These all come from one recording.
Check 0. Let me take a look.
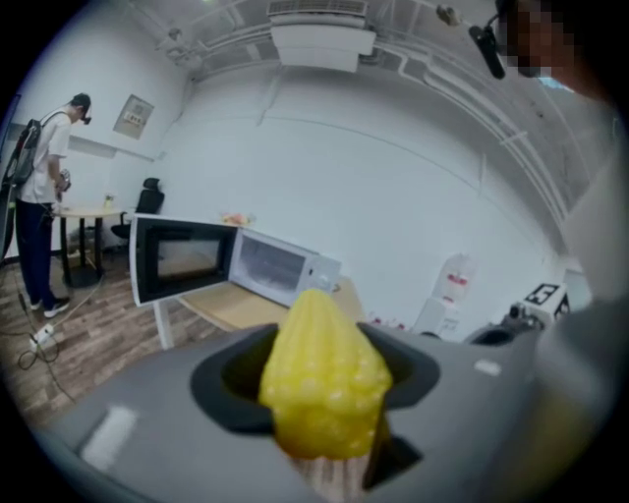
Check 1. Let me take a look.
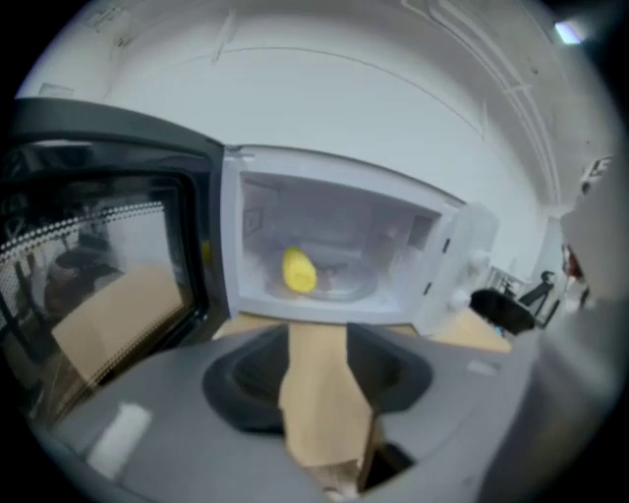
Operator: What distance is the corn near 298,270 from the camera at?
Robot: ~0.20 m
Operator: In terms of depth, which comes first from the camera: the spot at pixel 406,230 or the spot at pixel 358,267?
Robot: The spot at pixel 406,230
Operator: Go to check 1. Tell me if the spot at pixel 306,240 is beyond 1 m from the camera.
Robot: No
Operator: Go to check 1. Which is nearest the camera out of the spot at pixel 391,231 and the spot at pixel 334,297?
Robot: The spot at pixel 334,297
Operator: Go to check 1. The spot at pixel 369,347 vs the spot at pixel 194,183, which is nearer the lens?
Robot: The spot at pixel 369,347
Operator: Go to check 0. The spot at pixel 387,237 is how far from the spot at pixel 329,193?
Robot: ~0.67 m
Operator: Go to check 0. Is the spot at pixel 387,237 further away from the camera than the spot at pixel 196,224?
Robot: Yes
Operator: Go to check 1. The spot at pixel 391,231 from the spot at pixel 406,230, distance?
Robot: ~0.06 m
